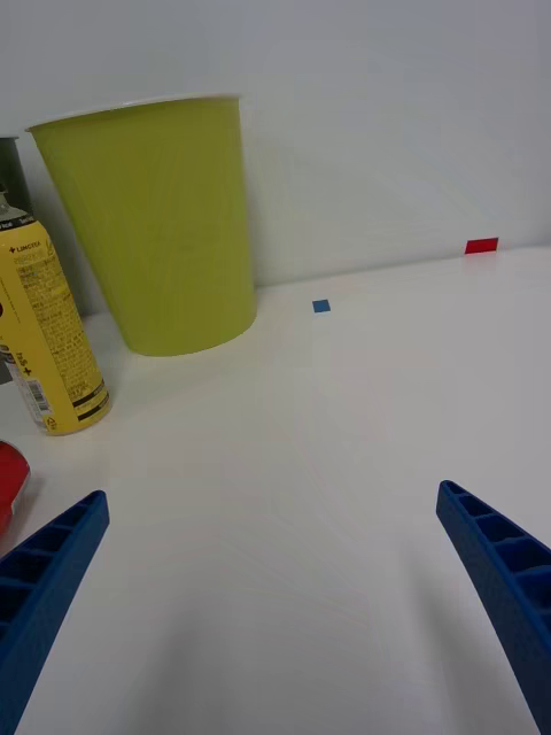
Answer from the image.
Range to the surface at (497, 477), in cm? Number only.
26.3
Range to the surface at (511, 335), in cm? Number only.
40.6
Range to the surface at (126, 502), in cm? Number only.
29.0
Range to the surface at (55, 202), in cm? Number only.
54.9
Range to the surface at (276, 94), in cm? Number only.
51.2
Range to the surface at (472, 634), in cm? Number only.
18.9
